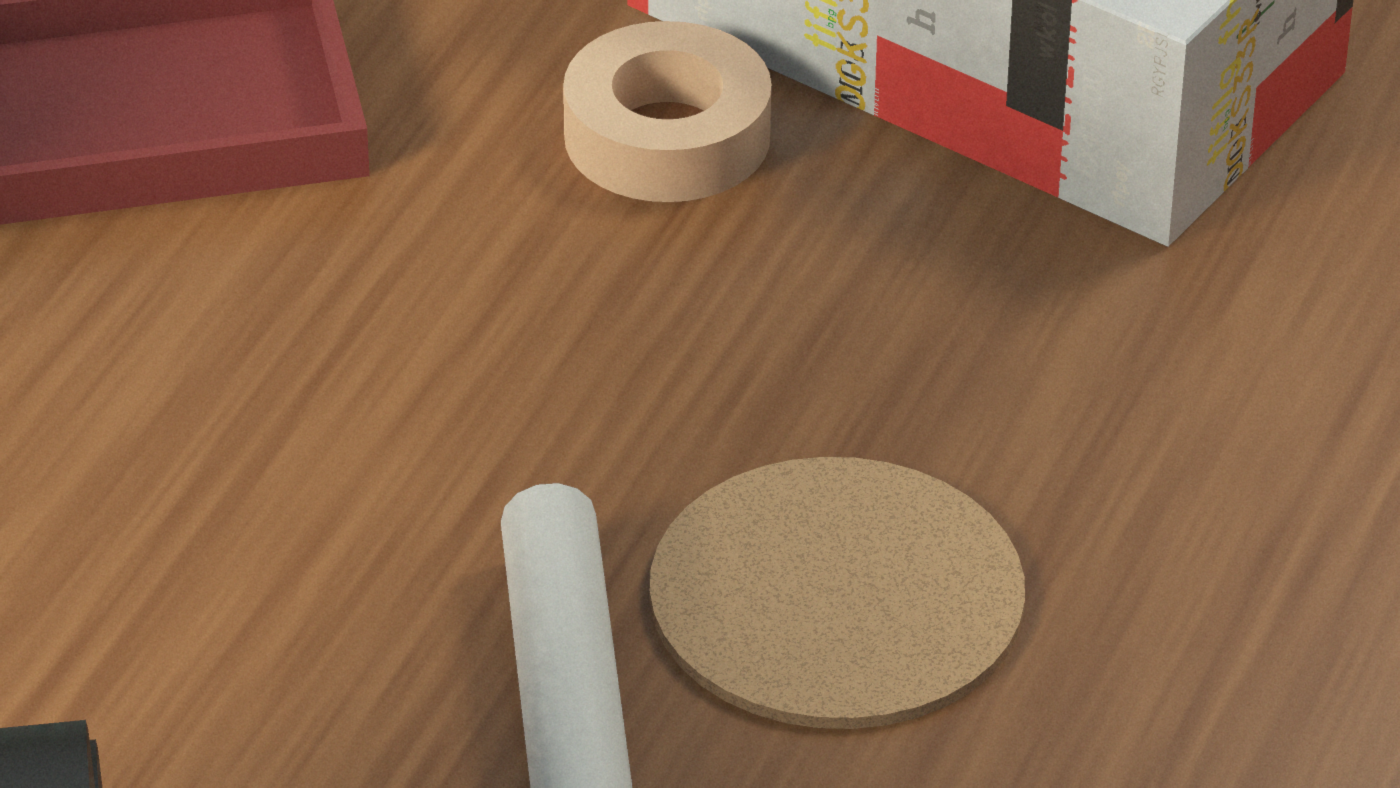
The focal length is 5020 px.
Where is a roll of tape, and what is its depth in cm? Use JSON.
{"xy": [666, 145], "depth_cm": 141.8}
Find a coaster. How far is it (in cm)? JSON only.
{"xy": [837, 592], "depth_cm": 130.5}
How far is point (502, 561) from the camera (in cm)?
131.9
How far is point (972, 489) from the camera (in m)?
1.34
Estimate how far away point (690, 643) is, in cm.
129.0
